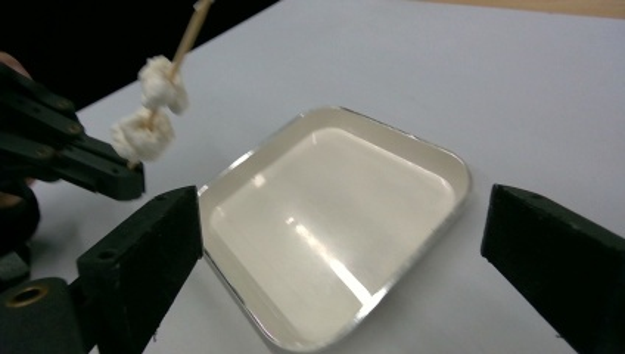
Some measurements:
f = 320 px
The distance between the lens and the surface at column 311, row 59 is 38.0 centimeters.
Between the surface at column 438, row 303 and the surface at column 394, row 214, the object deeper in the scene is the surface at column 394, row 214.
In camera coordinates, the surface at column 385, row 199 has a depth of 20.9 centimeters.
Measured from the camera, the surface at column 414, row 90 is 28.4 centimeters away.
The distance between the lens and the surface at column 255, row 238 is 21.6 centimeters.
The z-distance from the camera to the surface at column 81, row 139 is 18.1 centimeters.
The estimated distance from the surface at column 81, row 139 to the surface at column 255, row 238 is 11.7 centimeters.
